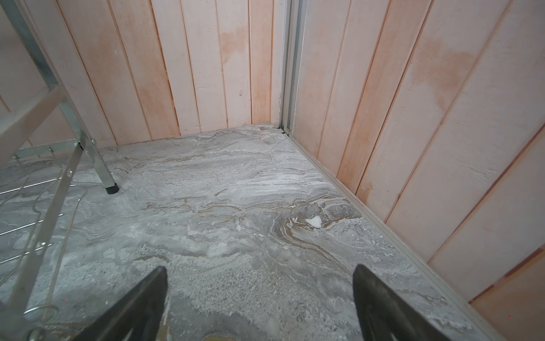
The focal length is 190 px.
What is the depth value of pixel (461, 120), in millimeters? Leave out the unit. 209
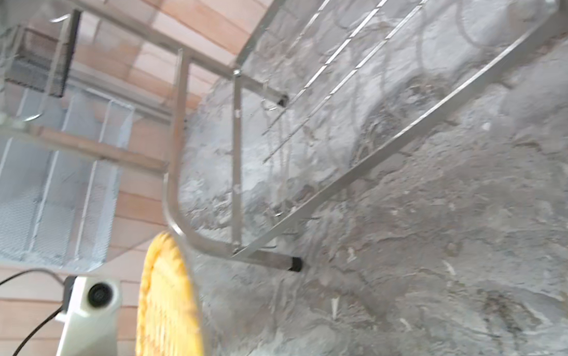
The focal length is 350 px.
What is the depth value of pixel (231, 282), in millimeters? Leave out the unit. 518
